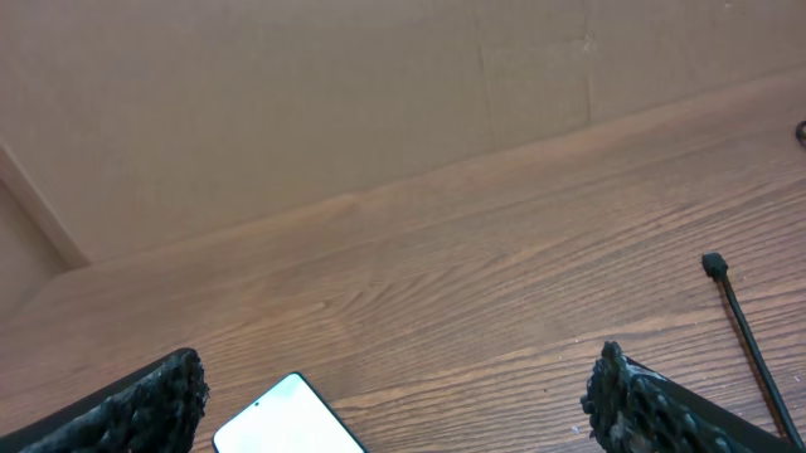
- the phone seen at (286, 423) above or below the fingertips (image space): Below
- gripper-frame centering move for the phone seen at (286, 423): Left by 0.081 m; down by 0.173 m
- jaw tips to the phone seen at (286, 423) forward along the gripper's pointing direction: 0.122 m
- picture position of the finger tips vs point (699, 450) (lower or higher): Higher
